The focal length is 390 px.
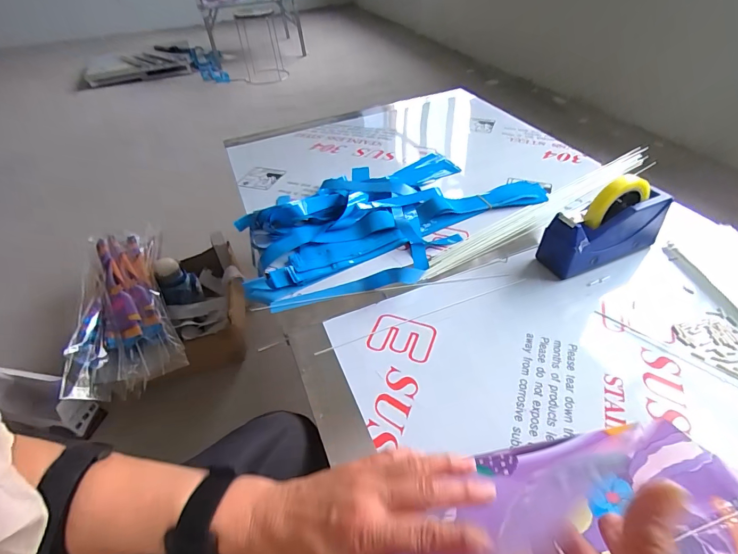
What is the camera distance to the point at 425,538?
0.772 ft

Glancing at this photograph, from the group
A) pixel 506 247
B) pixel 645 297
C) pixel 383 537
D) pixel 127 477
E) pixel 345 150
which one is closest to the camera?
pixel 383 537

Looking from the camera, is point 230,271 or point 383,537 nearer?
point 383,537

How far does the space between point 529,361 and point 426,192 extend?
41.2cm

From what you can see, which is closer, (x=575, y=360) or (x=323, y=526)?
(x=323, y=526)

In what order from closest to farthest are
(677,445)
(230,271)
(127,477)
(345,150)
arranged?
(127,477)
(677,445)
(345,150)
(230,271)

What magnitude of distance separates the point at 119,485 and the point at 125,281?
977 mm

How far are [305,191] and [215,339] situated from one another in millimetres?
478

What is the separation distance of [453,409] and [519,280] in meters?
0.269

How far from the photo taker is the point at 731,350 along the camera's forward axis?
0.510m

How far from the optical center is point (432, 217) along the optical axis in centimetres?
76.9

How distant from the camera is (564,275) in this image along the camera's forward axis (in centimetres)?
63.7

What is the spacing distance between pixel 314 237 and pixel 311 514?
54.7 cm

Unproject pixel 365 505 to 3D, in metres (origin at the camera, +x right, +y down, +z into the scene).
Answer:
(-0.002, 0.144, 0.245)

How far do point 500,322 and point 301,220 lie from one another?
430 mm

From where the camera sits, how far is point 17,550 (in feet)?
0.776

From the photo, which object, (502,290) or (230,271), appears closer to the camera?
(502,290)

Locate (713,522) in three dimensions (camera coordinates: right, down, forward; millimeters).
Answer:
(333, 237, 367)

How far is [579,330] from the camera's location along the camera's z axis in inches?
21.89

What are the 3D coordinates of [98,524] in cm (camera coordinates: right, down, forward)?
(-17.6, 16.1, 25.9)

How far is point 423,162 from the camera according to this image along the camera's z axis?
92.8 cm

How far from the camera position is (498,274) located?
0.660 m

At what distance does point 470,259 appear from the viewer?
69.5 cm
